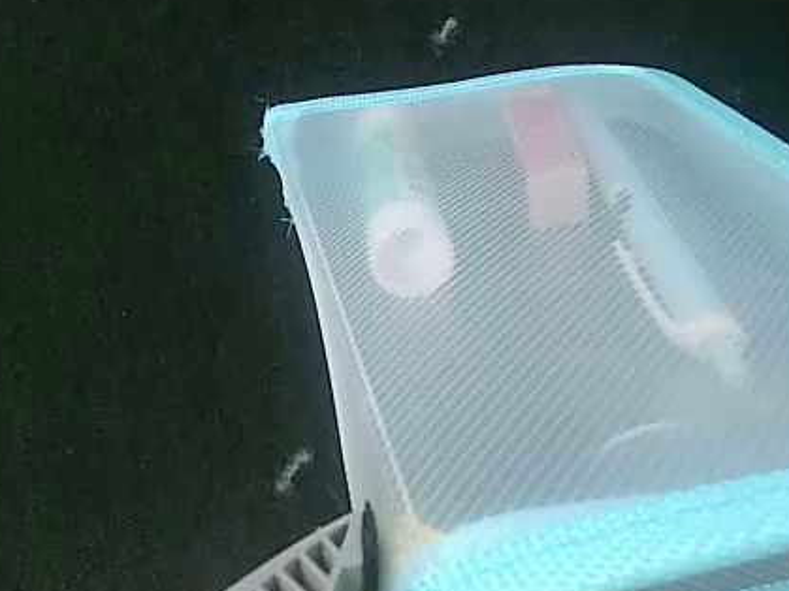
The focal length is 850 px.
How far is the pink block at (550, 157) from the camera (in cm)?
26.4
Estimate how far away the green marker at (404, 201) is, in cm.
23.5
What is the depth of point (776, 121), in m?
0.29
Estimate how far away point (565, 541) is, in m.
0.10
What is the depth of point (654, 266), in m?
0.22
